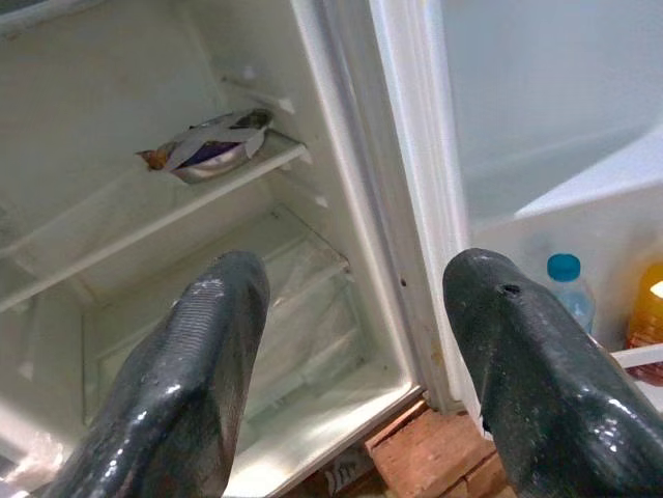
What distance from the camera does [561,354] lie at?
0.200ft

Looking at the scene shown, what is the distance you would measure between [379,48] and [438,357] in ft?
1.24

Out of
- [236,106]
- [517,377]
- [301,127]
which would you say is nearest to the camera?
[517,377]

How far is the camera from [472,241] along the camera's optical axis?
35.3cm

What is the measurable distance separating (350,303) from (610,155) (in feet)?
1.22

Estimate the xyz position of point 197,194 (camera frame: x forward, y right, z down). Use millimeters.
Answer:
(456, -147, -59)

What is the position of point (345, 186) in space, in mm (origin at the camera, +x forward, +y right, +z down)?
(442, 13, -66)

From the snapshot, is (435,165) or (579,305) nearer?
(435,165)

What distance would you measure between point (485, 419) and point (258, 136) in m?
0.43

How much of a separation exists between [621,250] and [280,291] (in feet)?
1.29

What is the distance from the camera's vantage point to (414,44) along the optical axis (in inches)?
10.02

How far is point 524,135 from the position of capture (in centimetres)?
35.8

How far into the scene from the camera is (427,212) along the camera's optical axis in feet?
1.11

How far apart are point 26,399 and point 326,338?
36.3cm

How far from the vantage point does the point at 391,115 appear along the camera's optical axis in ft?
1.03

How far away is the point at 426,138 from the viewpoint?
0.960 feet

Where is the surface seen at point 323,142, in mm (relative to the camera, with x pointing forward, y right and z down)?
(429, -9, -108)

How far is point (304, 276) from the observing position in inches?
22.12

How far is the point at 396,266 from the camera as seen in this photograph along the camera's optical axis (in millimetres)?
465

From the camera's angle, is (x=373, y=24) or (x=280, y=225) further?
(x=280, y=225)

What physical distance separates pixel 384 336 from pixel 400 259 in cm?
20.3

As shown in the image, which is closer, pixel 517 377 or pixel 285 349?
pixel 517 377

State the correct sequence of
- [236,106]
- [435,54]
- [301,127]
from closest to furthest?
[435,54], [301,127], [236,106]
